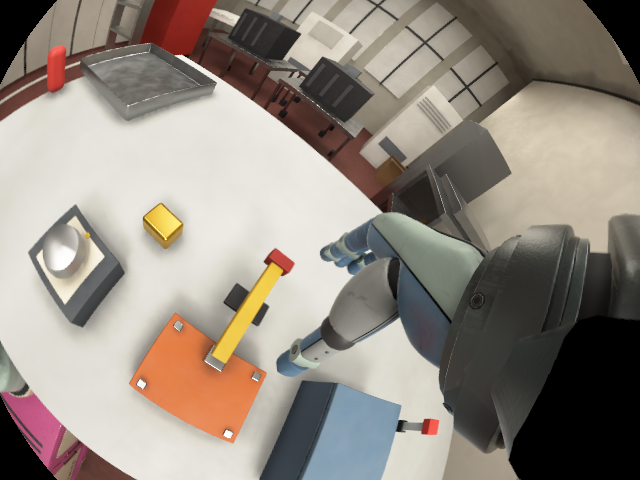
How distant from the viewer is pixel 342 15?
9.179 ft

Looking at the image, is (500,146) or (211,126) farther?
(500,146)

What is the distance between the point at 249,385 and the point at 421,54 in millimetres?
5388

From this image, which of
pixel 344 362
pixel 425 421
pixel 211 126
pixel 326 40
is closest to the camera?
pixel 425 421

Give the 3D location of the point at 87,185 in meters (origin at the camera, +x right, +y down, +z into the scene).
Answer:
(-0.409, -0.096, 0.207)

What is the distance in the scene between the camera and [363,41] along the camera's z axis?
3.14m

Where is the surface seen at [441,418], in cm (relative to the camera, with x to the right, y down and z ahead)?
(39.4, 57.9, 44.3)

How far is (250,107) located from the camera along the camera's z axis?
60.4 centimetres

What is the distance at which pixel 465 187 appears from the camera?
5.332 ft

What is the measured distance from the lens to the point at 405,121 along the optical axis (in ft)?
9.10

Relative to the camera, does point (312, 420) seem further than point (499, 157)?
No

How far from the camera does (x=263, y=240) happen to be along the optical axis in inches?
15.87

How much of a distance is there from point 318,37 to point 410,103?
1.84 m

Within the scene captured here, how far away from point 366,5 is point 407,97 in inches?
94.84

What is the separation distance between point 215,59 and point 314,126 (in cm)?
213.4

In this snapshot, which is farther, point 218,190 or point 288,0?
point 288,0

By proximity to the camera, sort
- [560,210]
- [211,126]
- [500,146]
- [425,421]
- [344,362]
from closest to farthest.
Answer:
1. [425,421]
2. [344,362]
3. [211,126]
4. [560,210]
5. [500,146]

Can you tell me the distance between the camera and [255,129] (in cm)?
55.9

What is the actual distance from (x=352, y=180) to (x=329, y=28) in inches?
101.82

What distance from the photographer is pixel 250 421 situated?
224 mm

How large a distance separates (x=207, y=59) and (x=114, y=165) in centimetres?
360.2

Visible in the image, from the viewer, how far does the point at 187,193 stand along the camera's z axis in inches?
13.47

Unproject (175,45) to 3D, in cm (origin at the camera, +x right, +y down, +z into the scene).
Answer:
(-187.5, -252.4, 148.5)
